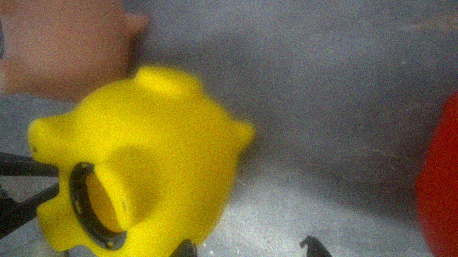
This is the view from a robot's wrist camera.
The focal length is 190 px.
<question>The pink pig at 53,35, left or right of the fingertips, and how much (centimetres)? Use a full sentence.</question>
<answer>The lateral shift required before the jaws line up with the pink pig at 53,35 is 14.3 centimetres to the left.</answer>
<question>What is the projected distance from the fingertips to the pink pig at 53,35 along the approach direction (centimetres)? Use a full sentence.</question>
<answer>To be level with the pink pig at 53,35, the gripper must still advance 9.2 centimetres.</answer>
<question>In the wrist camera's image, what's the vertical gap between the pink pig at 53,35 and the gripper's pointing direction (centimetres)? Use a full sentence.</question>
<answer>Relative to where the jaws point in the wrist view, the pink pig at 53,35 is 8.8 centimetres up.</answer>
